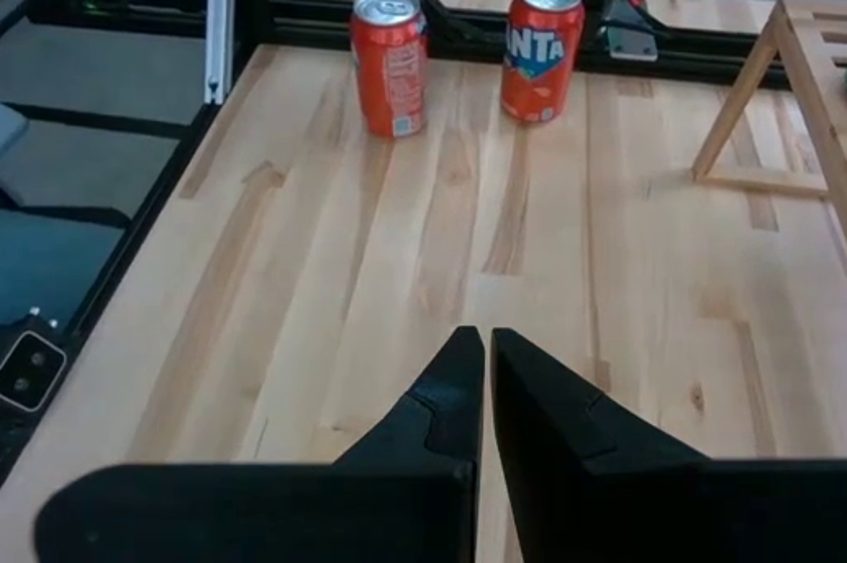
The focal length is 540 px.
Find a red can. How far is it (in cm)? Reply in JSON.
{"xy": [544, 17], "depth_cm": 44.0}
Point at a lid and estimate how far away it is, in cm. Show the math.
Position in the image: (389, 5)
Edge pixels: (354, 7), (418, 7)
Size in the image = 418 - 354 = 64 px
Actual size ~ 5.2 cm
Distance from the camera = focal length * actual size / size in the image = 540 * 5.2 / 64 = 43.9 cm
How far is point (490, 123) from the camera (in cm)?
53.5
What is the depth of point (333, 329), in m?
0.400
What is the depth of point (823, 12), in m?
0.352
